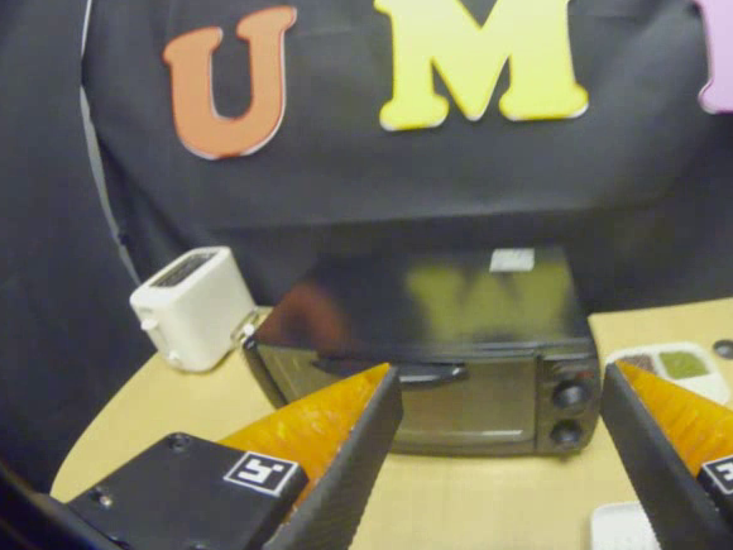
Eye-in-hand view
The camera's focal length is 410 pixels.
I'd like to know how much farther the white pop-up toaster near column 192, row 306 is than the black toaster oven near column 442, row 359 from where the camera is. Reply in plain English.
About 0.278 meters.
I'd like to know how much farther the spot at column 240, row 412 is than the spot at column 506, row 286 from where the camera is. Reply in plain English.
About 0.138 meters.
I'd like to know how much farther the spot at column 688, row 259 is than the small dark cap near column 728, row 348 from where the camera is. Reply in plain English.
About 0.160 meters.
